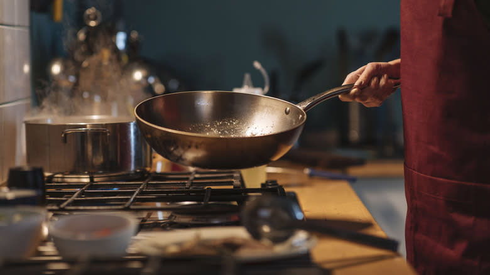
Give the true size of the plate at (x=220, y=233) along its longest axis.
That's around 234 mm.
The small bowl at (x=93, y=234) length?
About 107 mm, I think.
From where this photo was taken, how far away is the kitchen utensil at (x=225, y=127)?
Depth: 1257 mm.
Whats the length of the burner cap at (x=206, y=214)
106 mm end to end.
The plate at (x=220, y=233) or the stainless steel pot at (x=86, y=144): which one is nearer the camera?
The plate is closer.
